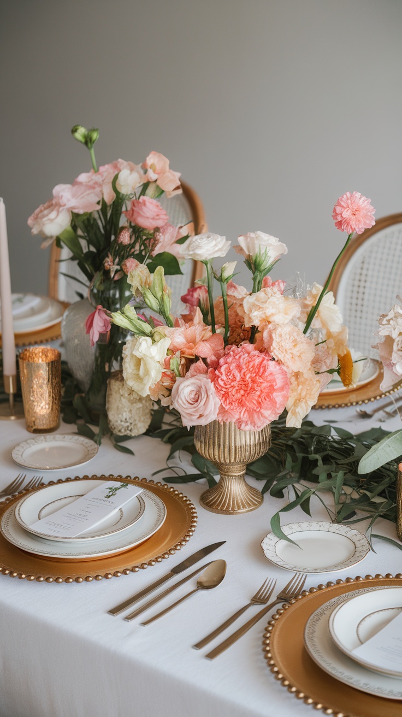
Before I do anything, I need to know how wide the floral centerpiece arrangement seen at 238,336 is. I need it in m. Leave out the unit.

0.43

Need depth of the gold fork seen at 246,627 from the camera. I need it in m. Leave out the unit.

1.41

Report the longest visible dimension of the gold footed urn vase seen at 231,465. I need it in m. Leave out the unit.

0.15

